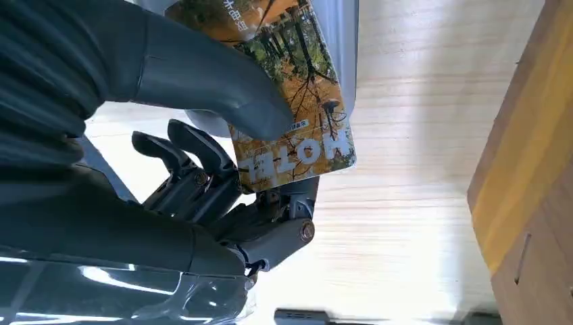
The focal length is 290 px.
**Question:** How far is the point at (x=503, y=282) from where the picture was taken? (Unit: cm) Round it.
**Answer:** About 15cm.

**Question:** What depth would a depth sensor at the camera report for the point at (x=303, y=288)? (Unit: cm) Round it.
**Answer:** About 34cm.

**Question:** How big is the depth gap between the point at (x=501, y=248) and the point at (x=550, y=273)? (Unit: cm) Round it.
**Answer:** About 4cm.

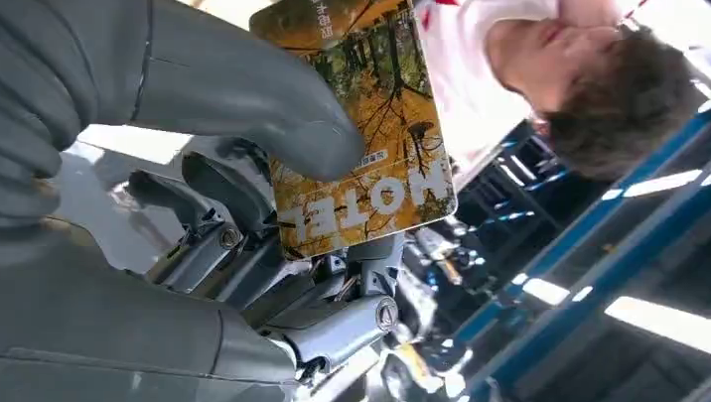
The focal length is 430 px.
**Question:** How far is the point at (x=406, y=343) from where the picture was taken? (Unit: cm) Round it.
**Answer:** About 186cm.

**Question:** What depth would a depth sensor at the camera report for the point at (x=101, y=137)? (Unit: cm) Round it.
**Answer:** About 54cm.

